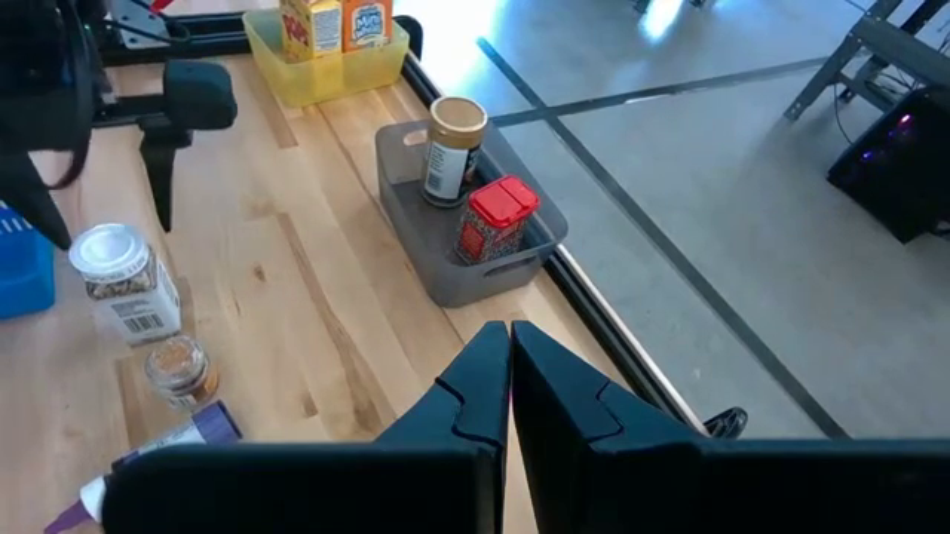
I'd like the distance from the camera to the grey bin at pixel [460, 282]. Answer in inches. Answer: 17.5 in
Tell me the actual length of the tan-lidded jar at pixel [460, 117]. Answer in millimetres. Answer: 116 mm
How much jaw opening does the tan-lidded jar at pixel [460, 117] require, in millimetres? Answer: 50 mm
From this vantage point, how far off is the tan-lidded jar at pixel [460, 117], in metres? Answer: 0.485 m
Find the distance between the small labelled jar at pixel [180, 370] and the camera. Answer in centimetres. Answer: 34.3 cm
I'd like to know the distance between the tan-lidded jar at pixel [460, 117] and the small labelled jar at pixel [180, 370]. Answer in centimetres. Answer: 33.0 cm
